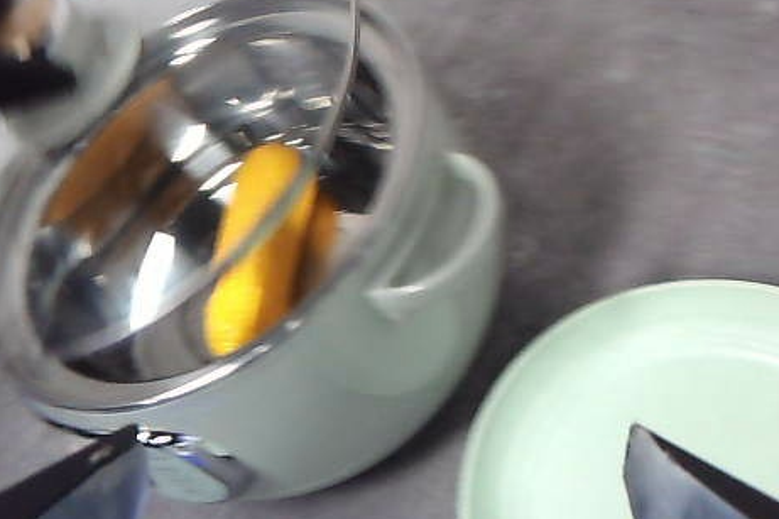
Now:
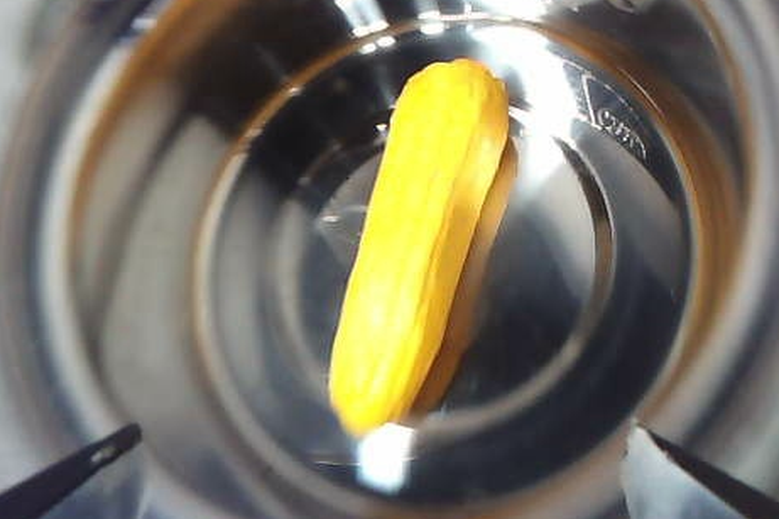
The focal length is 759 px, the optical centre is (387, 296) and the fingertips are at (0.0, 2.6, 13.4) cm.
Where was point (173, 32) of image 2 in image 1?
[102, 151]
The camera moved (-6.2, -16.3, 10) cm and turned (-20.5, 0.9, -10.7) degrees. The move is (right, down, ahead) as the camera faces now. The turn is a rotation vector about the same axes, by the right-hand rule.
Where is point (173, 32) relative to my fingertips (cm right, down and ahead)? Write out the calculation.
Match in image 1: (102, 151)
Lens distortion: small
With the camera's turn undone = (102, 151) rotated by (20.5, -0.9, 10.7) degrees = (106, -232)
Parallax in y = -232 - 32 = -264 px
Pixels from centre = -232 - 296 = -528 px
Depth = (focal length * move down - pixels from centre * move ahead) / parallax = (759 * (-16.3) - (-528) * 10) / (-264) = (-12371.7 - (-5280)) / (-264) = -7091.7 / (-264) = 26.9 cm
Right of the camera = (x - centre x) * depth / focal length = (173 - 387) * 26.9 / 759 = -7.6 cm
Down from the camera = (y - centre y) * depth / focal length = (32 - 296) * 26.9 / 759 = -9.4 cm
From the fingertips = (right, down, depth) - fingertips = (-7.6, -9.4, 26.9) - (0.0, 2.6, 13.4) = (-7.6, -12.0, 13.5) cm
Would the fingertips close on that exact spot? no
